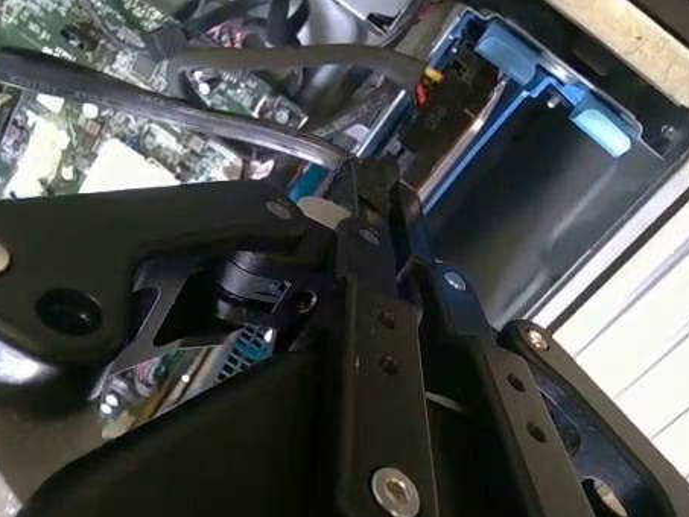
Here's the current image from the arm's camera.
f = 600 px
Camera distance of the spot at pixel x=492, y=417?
84 millimeters.

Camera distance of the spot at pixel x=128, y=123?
318 millimeters.

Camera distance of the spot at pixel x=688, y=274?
332 millimeters.

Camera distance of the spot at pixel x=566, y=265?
180 millimeters.

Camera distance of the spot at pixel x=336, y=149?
153 millimeters.

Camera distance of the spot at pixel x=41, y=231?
77 millimeters.

